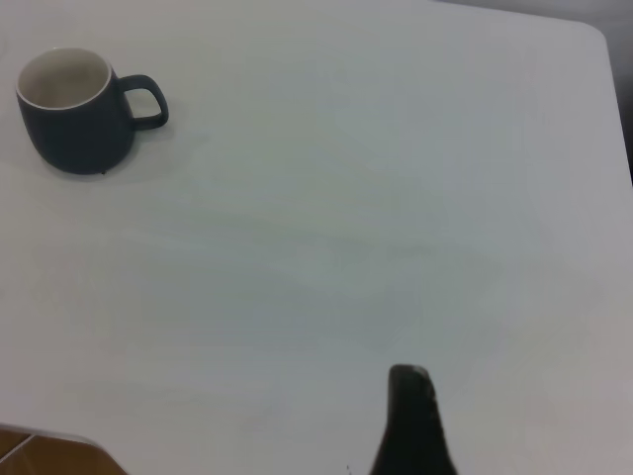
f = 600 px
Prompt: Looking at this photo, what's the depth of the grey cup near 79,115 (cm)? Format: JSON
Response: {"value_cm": 50.2}

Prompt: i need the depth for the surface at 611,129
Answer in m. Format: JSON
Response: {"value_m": 0.619}

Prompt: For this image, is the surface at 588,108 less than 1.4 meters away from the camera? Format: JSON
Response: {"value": true}

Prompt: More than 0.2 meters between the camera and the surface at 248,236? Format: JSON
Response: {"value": true}

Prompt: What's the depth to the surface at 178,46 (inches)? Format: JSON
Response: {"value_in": 25.9}

